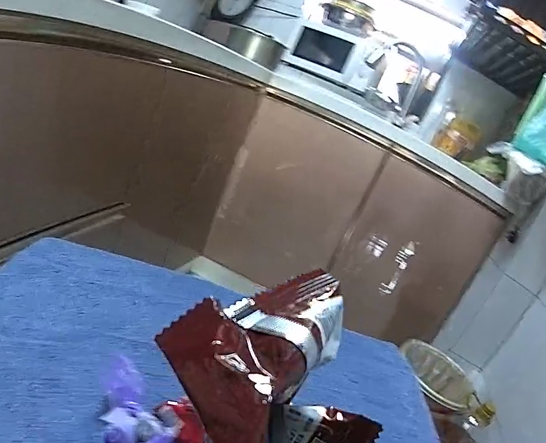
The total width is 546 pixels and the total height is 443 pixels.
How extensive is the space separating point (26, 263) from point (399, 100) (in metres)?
1.611

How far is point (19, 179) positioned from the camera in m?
0.490

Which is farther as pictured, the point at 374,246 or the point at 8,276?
the point at 374,246

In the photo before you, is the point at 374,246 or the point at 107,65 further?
the point at 374,246

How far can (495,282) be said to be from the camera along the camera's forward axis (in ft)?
3.446

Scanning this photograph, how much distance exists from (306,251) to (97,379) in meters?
1.083

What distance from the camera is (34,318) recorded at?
1.167ft

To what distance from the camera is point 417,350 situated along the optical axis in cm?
108.7

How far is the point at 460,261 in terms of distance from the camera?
1.220 m

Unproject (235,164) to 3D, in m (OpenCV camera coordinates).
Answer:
(-0.128, -0.198, 1.366)

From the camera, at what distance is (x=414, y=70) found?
1.609 metres

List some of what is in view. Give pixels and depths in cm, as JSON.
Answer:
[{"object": "dark red wrapper", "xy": [240, 374], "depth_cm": 9.5}]

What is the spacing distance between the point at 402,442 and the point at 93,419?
0.347 m

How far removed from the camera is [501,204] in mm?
1130

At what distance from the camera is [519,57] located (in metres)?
1.134

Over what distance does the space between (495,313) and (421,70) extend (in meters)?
1.043

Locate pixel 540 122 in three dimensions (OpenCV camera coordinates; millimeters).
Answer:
(751, -329, 929)

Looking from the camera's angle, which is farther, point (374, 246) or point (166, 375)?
point (374, 246)
